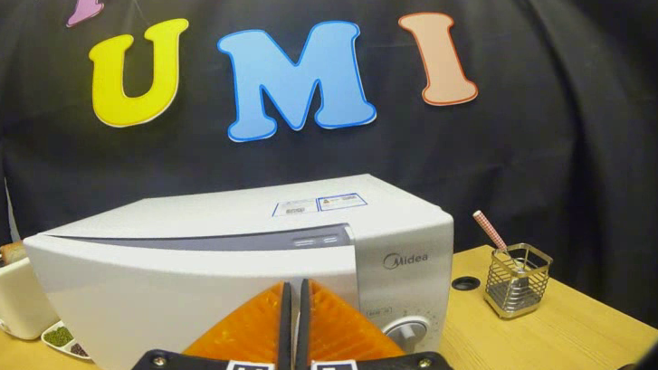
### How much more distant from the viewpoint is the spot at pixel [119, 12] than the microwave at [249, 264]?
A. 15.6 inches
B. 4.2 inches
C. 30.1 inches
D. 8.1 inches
A

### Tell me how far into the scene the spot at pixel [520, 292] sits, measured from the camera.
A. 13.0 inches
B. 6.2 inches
A

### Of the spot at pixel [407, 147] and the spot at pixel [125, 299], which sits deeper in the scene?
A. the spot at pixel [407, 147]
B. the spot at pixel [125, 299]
A

